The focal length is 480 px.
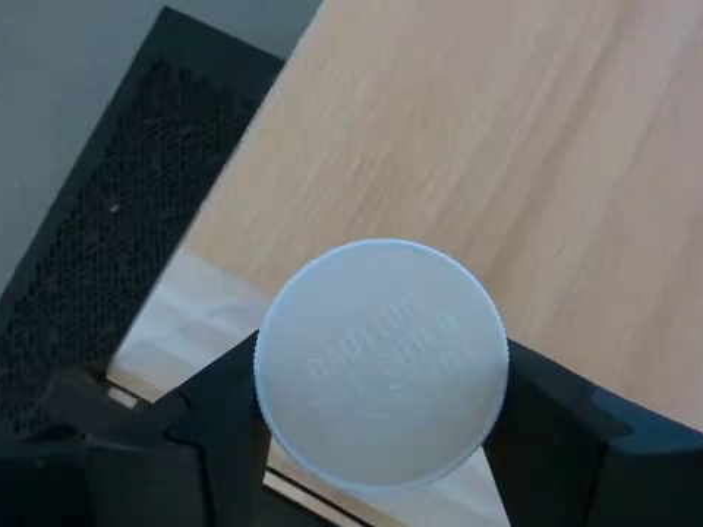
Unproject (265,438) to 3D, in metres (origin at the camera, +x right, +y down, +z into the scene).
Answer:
(-0.017, 0.035, 0.093)

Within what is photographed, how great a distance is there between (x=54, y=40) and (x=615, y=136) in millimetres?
1433

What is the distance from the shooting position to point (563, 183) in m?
0.166

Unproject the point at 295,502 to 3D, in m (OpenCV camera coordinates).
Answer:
(-0.019, 0.079, 0.155)

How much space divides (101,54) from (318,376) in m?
1.387

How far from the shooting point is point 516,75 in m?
0.171

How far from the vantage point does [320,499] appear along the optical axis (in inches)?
6.02

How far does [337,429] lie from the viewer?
3.14 inches

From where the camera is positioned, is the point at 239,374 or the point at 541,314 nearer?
the point at 239,374

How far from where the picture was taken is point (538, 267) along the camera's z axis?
162mm

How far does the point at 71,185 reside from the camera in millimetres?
573

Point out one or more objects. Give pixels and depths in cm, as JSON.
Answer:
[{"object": "white cap", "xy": [381, 363], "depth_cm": 8.1}]

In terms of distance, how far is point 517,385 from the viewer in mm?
81

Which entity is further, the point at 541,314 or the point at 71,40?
the point at 71,40

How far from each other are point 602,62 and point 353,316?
0.150 m

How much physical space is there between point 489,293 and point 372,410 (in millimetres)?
92

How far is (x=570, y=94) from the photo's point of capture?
17.0cm
